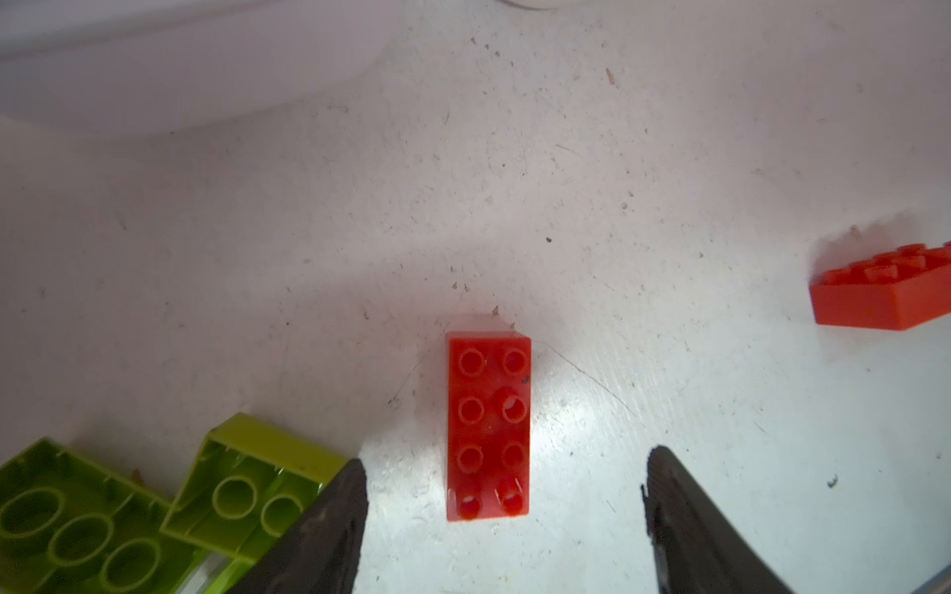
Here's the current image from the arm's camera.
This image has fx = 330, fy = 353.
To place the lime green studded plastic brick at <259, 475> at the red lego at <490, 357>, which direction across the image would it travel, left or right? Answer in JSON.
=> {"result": "right"}
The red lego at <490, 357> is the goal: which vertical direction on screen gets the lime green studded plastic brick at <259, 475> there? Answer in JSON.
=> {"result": "up"}
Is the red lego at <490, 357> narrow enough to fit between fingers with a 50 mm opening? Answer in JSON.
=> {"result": true}
